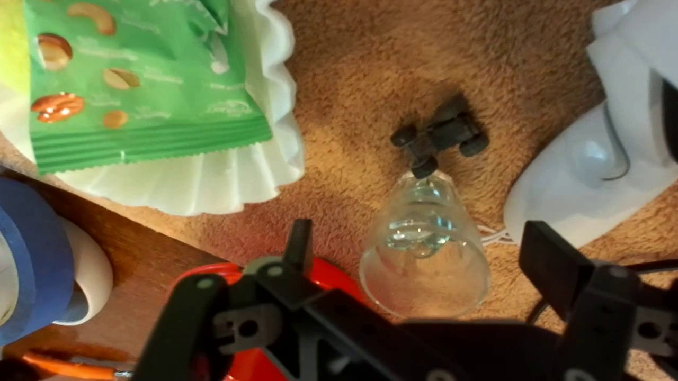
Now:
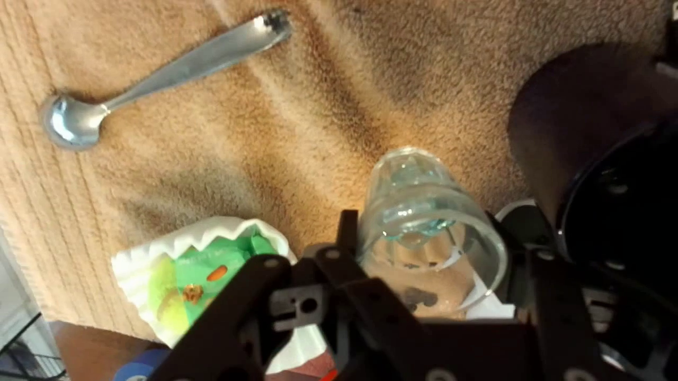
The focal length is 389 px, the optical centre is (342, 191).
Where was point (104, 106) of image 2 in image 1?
out of view
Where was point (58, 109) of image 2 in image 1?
out of view
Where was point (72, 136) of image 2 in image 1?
out of view
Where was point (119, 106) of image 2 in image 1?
out of view
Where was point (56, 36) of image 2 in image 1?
out of view
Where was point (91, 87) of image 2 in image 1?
out of view
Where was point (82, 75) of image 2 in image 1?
out of view
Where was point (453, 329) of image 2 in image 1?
on the gripper
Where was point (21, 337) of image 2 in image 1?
out of view
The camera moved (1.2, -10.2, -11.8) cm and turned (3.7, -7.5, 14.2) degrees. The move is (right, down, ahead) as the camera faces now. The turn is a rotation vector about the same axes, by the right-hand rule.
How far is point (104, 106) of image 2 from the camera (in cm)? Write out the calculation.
Same point in image 1: out of view, so can't triangulate
Estimated depth ≈ 25.6 cm
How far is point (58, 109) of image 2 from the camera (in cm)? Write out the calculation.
Same point in image 1: out of view, so can't triangulate
Estimated depth ≈ 26.1 cm
